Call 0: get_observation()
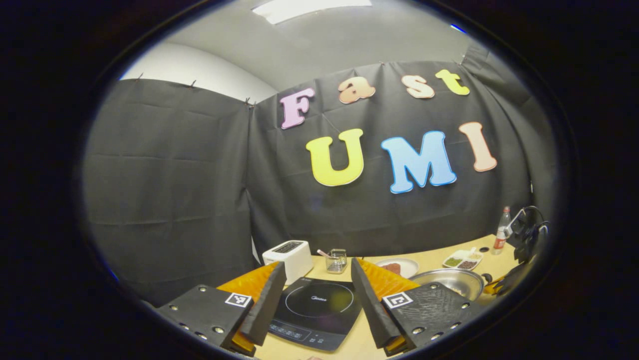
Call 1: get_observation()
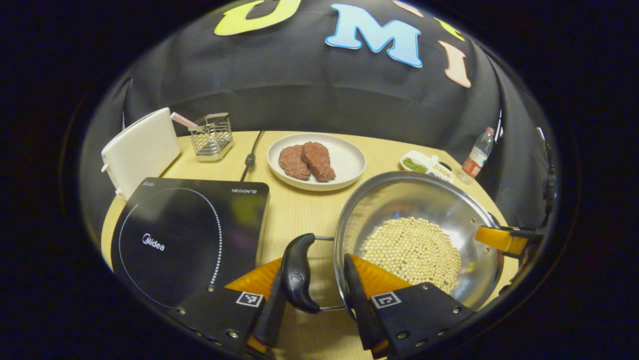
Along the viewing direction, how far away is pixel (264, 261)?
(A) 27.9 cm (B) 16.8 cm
(B) 16.8 cm
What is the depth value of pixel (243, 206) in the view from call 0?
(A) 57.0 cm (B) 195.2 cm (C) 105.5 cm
(C) 105.5 cm
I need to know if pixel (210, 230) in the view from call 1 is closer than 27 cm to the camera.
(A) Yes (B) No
(A) Yes
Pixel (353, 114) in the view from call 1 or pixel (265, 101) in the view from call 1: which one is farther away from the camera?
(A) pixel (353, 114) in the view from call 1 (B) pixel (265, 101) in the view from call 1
(A) pixel (353, 114) in the view from call 1
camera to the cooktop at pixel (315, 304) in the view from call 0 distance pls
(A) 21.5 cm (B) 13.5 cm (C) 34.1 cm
(C) 34.1 cm
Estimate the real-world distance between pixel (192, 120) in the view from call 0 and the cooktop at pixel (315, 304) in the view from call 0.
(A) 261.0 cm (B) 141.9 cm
(B) 141.9 cm
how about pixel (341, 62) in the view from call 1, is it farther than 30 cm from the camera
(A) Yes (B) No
(A) Yes
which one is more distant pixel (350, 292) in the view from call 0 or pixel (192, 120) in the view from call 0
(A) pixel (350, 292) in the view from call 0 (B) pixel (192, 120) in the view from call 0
(B) pixel (192, 120) in the view from call 0
